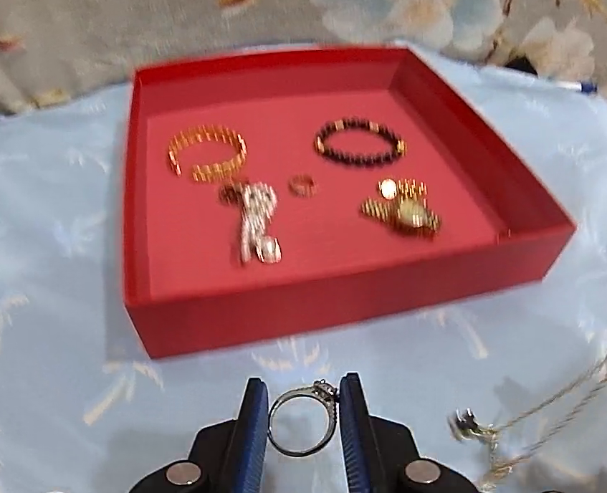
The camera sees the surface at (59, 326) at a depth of 214 millimeters.
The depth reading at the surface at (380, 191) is 299 millimeters.
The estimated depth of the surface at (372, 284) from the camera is 201 millimeters.
